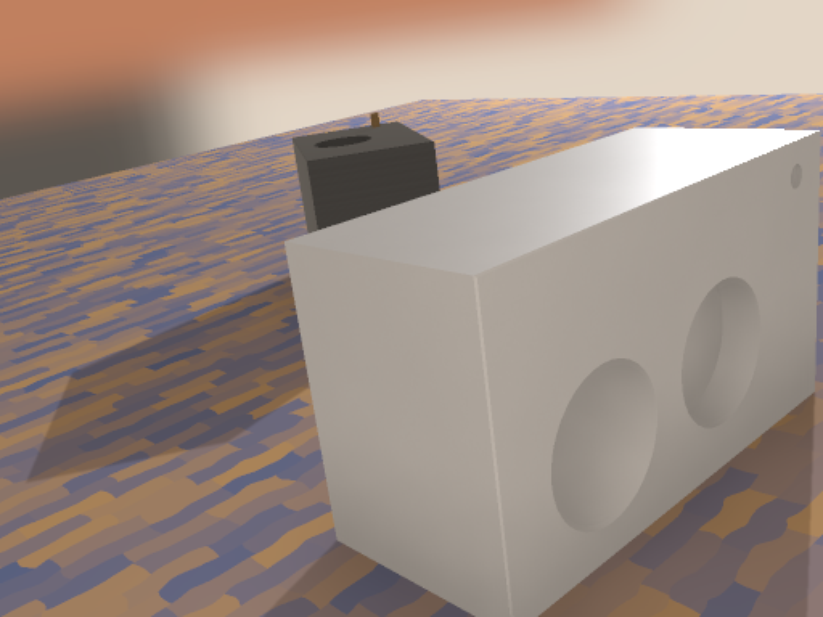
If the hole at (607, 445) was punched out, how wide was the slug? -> Approximately 4cm.
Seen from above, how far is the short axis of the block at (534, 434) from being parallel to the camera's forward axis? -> Approximately 43°.
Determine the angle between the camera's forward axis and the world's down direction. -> Approximately 71°.
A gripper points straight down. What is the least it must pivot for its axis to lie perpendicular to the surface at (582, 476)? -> Approximately 28°.
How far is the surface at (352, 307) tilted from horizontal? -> Approximately 90°.
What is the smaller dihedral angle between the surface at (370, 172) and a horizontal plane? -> Approximately 90°.
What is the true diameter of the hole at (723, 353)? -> Approximately 4cm.
